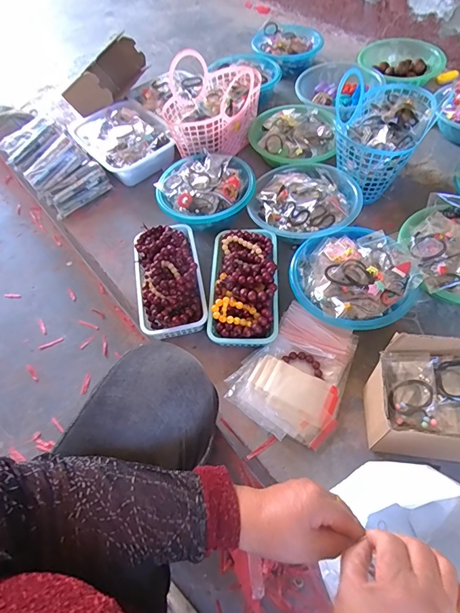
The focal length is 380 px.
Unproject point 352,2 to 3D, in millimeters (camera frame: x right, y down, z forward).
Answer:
(412, -1024, 1273)

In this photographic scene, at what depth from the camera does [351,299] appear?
0.67m

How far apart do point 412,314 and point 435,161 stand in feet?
1.58

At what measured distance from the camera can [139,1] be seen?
62.79 inches

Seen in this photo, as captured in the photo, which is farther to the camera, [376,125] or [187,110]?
[187,110]

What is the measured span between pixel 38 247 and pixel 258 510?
1101 millimetres

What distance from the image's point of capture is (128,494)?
0.33 m

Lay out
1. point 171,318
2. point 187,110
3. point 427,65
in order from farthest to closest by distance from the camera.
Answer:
point 427,65, point 187,110, point 171,318

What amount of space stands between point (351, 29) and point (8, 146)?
3.937 ft

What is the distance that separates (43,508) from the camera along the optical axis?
0.31 metres

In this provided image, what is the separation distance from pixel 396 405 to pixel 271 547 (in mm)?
256

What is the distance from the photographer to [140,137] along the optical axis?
0.99 metres

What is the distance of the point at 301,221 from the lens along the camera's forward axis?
786 mm

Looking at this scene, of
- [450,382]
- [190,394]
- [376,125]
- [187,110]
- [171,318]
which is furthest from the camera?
[187,110]

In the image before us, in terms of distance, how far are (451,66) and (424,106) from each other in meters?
0.46

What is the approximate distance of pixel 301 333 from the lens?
2.177ft

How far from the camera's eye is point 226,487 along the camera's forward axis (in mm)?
345

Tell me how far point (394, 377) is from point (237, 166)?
0.59 meters

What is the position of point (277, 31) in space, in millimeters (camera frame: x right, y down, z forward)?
(152, -888, 1222)

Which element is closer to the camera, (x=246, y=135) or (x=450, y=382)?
(x=450, y=382)

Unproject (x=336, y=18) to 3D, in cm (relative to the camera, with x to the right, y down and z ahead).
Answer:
(38.0, -102.4, 134.5)

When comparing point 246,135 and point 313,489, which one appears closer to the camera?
point 313,489

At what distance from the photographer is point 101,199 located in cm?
98.4
